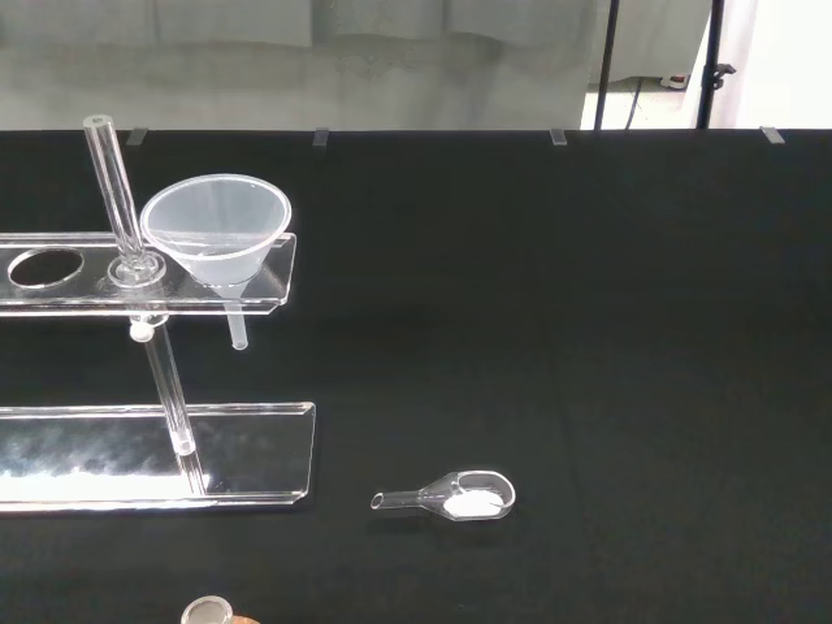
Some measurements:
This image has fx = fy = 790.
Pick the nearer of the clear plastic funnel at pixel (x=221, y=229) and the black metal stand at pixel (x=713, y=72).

the clear plastic funnel

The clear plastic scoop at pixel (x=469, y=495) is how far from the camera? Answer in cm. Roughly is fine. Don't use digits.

sixty centimetres

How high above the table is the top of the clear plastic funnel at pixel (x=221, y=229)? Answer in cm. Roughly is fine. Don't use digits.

twenty-two centimetres

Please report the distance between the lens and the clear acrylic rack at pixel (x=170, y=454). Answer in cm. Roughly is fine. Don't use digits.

sixty-three centimetres

